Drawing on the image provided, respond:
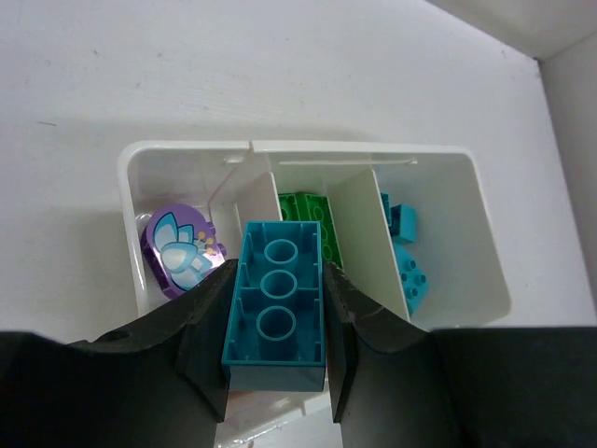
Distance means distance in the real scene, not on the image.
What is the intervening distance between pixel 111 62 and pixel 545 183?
0.59 metres

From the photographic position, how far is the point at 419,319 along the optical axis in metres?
0.33

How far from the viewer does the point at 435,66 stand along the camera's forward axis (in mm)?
467

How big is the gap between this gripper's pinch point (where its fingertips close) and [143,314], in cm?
6.2

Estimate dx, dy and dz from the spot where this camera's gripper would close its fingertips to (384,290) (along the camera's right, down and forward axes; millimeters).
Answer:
(69, 30, 123)

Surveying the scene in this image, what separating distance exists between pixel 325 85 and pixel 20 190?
26.7cm

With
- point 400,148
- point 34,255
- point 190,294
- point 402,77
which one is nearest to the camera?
point 190,294

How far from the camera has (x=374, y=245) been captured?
0.28 metres

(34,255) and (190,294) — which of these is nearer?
(190,294)

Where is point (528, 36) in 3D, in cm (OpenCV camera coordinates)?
(37.9, -32.0, 60.0)

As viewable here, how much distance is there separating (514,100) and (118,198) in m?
0.58

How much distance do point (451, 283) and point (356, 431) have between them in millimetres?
270

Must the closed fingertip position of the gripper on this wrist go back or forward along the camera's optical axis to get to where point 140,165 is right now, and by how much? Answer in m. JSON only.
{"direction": "forward", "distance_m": 0.024}

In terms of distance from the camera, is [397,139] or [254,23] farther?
[397,139]

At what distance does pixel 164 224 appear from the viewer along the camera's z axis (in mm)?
219

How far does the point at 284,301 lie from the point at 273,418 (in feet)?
0.27

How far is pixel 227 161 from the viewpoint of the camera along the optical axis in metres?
0.20

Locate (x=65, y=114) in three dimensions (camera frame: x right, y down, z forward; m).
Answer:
(-0.153, -0.075, 0.236)

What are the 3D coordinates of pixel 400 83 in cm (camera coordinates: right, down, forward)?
(11.6, -16.9, 42.1)

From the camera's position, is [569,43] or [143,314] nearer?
[143,314]

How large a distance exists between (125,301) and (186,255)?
0.05 m

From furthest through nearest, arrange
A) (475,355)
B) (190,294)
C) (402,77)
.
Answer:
(402,77) → (190,294) → (475,355)

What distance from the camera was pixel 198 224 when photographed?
0.754 feet

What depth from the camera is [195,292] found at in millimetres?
106

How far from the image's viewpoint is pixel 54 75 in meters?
0.24

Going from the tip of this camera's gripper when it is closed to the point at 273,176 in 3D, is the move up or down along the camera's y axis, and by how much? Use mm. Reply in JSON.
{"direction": "up", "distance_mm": 48}

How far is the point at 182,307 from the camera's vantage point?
9.4cm
